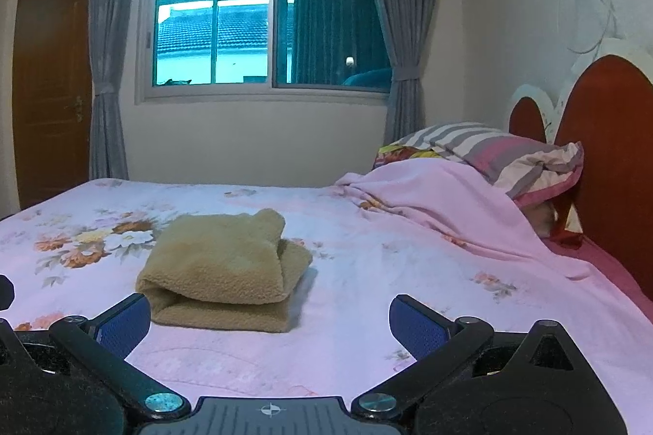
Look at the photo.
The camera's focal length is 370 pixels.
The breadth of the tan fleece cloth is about 255mm.
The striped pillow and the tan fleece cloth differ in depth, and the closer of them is the tan fleece cloth.
